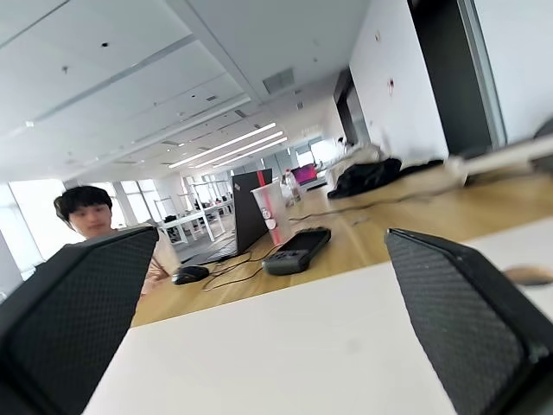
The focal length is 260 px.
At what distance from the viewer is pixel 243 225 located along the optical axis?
30.20 inches

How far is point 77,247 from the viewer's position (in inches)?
2.48

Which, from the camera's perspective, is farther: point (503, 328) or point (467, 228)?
point (467, 228)

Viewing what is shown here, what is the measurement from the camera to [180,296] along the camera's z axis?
643mm

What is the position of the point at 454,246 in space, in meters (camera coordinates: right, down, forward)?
(0.043, 0.006, 0.064)

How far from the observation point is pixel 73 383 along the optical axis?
0.054 m

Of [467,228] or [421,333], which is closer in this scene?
[421,333]

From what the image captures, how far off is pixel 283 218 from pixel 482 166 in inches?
18.79

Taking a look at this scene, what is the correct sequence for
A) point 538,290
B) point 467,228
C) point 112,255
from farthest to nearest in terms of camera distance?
point 467,228
point 538,290
point 112,255

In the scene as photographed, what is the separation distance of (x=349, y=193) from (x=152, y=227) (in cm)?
115.9

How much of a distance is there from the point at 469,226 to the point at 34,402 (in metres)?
0.524

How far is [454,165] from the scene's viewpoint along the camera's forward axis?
0.633m

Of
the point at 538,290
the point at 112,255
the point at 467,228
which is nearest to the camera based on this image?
the point at 112,255

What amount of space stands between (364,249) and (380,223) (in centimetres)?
14.4

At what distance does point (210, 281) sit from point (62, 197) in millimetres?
752

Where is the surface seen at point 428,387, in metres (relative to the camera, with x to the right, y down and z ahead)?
(0.114, 0.126, 0.198)

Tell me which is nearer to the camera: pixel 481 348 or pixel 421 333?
pixel 481 348

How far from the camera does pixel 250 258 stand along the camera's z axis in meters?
0.734

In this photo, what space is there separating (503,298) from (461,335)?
0.49 inches

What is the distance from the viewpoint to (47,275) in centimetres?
5.5

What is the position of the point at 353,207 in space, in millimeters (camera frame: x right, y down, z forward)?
(258, -45, 881)

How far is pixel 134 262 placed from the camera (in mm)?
76

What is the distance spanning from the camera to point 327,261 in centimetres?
51.1
